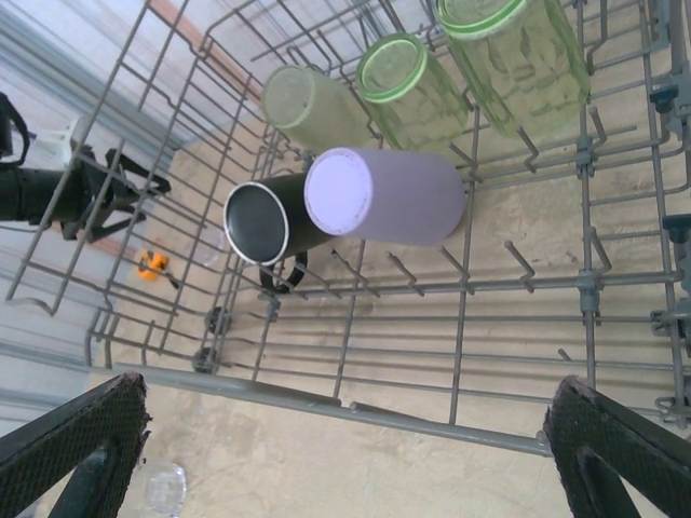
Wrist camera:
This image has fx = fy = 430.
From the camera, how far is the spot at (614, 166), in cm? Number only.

32.5

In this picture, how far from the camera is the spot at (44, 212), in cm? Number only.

44.1

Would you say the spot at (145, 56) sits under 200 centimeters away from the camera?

yes

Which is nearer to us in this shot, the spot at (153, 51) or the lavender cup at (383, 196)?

lavender cup at (383, 196)

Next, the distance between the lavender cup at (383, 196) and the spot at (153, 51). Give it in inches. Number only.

24.4

